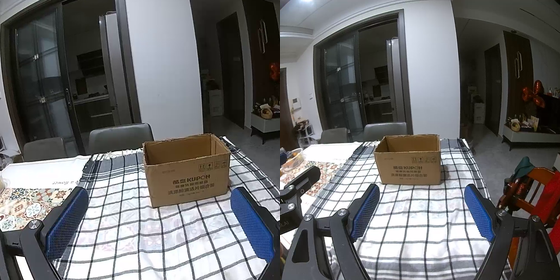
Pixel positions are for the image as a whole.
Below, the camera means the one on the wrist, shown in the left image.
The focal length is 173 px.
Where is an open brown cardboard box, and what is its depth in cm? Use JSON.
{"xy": [187, 172], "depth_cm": 43.9}
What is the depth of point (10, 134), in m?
1.536
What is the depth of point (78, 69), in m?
3.349
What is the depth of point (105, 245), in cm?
36.0
